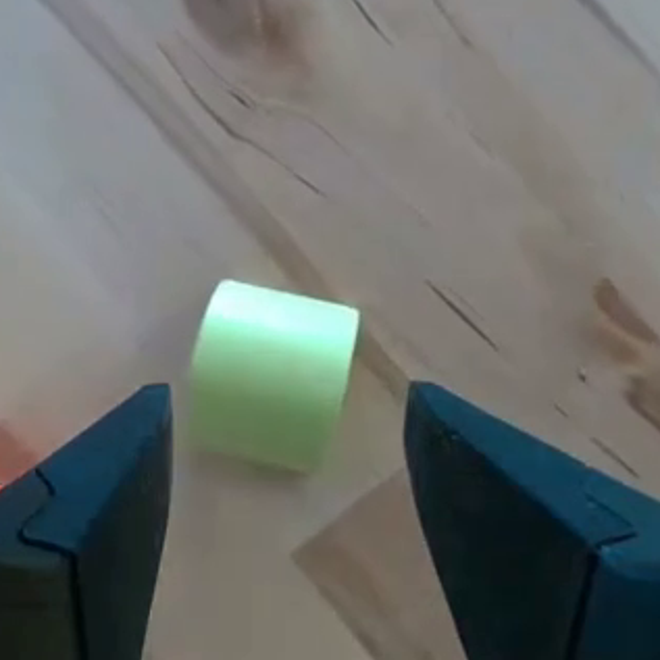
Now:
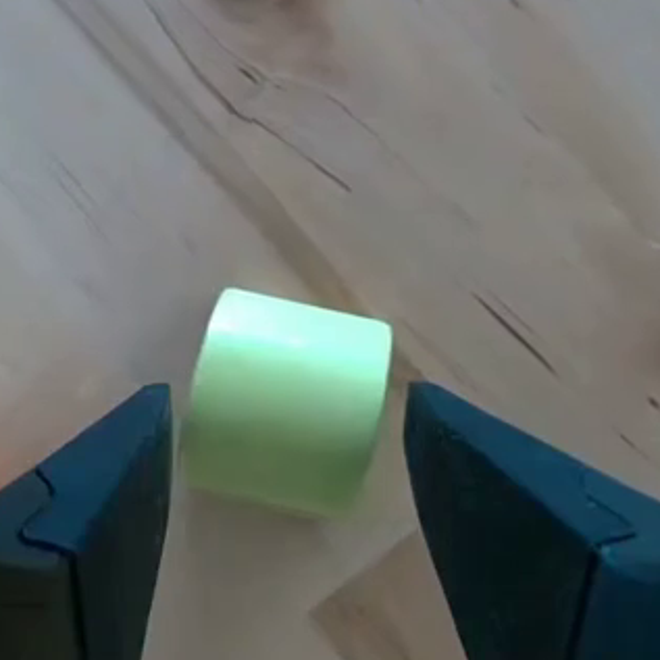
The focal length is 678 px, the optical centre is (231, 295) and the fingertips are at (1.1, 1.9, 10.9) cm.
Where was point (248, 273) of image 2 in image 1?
[240, 267]
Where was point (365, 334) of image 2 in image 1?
[337, 318]
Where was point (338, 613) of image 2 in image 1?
[316, 554]
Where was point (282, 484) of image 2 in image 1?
[266, 441]
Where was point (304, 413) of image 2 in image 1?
[283, 381]
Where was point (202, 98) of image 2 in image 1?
[203, 121]
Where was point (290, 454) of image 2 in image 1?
[272, 416]
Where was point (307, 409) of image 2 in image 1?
[286, 378]
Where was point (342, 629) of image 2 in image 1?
[319, 569]
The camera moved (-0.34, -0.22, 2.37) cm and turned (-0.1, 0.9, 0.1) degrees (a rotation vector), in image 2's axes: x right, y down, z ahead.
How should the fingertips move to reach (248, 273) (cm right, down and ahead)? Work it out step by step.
In image 1: (240, 267)
Lens distortion: small
With the camera's turn undone = (240, 267) rotated by (0.1, -0.9, -0.1) degrees = (229, 266)
Parallax in x = 229 - 248 = -19 px
Pixels from centre = 229 - 231 = -2 px
Depth = (focal length * move right - pixels from centre * move ahead) / parallax = (678 * (-0.34) - (-2) * 2.37) / (-19) = (-230.52 - (-4.74)) / (-19) = -225.78 / (-19) = 11.9 cm
Right of the camera = (x - centre x) * depth / focal length = (248 - 231) * 11.9 / 678 = 0.3 cm
Down from the camera = (y - centre y) * depth / focal length = (273 - 295) * 11.9 / 678 = -0.4 cm
From the fingertips = (right, down, depth) - fingertips = (0.3, -0.4, 11.9) - (1.1, 1.9, 10.9) = (-0.8, -2.3, 1.0) cm
Is that point where the fingertips would close? no
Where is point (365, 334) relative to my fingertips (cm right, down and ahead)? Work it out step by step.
In image 1: (337, 318)
Lens distortion: small
With the camera's turn undone = (337, 318) rotated by (0.1, -0.9, -0.1) degrees = (326, 317)
Parallax in x = 326 - 365 = -39 px
Pixels from centre = 326 - 231 = 95 px
Depth = (focal length * move right - pixels from centre * move ahead) / parallax = (678 * (-0.34) - 95 * 2.37) / (-39) = (-230.52 - 225.15) / (-39) = -455.67 / (-39) = 11.7 cm
Right of the camera = (x - centre x) * depth / focal length = (365 - 231) * 11.7 / 678 = 2.3 cm
Down from the camera = (y - centre y) * depth / focal length = (334 - 295) * 11.7 / 678 = 0.7 cm
From the fingertips = (right, down, depth) - fingertips = (2.3, 0.7, 11.7) - (1.1, 1.9, 10.9) = (1.2, -1.2, 0.8) cm
Is that point where the fingertips would close? maybe
